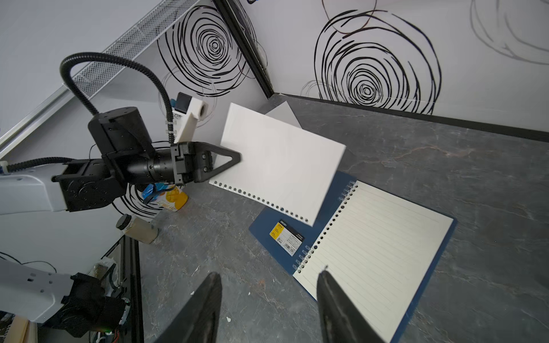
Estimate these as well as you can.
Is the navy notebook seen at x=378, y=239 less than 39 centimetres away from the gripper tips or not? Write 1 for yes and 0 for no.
1

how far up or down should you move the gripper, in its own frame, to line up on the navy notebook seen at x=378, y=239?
down by 13.7 centimetres

